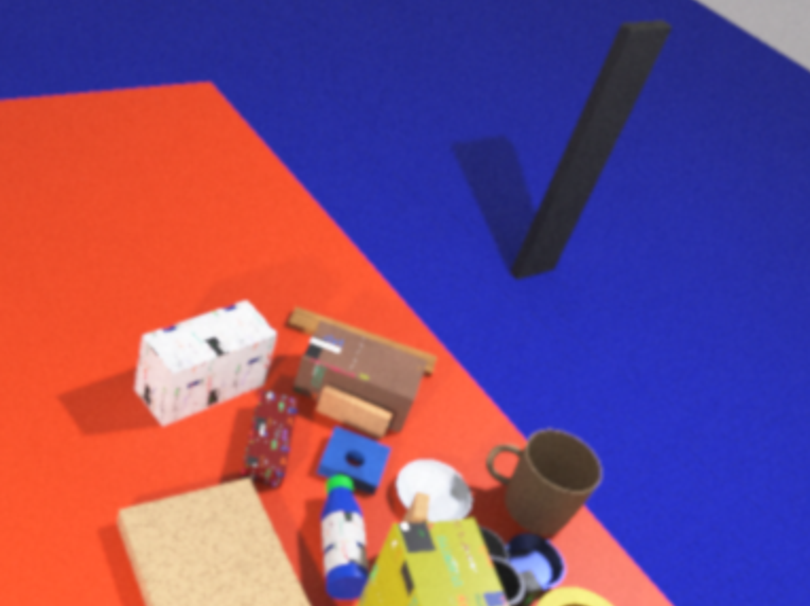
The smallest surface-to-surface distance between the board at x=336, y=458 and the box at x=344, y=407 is 0.8 in.
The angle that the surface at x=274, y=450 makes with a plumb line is 90 deg.
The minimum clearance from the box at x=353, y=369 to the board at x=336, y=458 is 1.7 in.
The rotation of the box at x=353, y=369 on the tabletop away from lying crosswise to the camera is 14 deg.
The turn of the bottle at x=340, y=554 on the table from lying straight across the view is 82 deg.
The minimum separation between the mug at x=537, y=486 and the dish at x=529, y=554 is 0.5 in.
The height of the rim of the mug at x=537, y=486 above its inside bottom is 3.1 in.
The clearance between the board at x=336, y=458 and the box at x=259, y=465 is 1.5 in.
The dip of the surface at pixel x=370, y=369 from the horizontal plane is 1 deg.
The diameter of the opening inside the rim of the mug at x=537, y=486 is 3.5 in.
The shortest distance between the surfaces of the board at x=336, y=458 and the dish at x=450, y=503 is 0.7 in.
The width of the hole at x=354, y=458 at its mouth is 1.0 in.
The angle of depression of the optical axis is 38 deg.
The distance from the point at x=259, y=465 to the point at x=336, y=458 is 3.8 in.
